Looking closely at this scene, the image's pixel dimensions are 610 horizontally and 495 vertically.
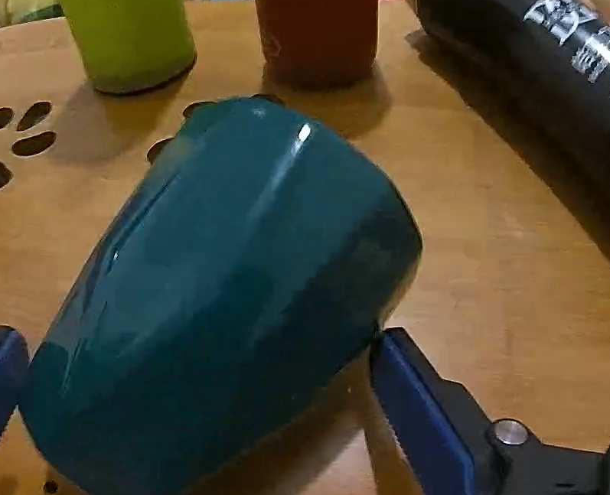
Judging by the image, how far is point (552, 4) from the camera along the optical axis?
0.166 metres

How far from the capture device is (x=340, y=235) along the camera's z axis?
3.67 inches

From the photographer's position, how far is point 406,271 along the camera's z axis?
11.1cm

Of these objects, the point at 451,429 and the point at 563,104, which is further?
the point at 563,104

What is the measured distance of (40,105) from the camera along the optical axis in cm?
23.3

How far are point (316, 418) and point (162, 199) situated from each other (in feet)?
0.262

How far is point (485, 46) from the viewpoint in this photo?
0.642ft

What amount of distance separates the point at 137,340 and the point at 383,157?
0.471 ft

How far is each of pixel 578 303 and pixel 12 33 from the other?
0.415 meters

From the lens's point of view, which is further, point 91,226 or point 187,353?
point 91,226

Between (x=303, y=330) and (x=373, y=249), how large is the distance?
2.2 centimetres

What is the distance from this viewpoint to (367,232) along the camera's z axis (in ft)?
0.318

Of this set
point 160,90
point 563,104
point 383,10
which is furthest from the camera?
point 383,10

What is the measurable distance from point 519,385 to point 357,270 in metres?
0.084

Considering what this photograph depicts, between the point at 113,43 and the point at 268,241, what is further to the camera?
the point at 113,43

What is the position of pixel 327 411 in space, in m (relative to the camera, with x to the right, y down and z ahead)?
(0.008, 0.048, 0.135)

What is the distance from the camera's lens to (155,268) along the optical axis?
0.087 meters

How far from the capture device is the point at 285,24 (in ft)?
0.656

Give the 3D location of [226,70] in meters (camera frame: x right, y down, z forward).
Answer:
(-0.040, -0.096, 0.241)

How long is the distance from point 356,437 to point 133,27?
0.203 metres

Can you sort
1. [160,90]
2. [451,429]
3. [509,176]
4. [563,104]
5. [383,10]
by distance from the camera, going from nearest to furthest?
[451,429]
[563,104]
[509,176]
[160,90]
[383,10]

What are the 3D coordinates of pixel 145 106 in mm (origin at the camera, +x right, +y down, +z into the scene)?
(-80, -72, 225)

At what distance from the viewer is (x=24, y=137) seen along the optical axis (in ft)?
0.712
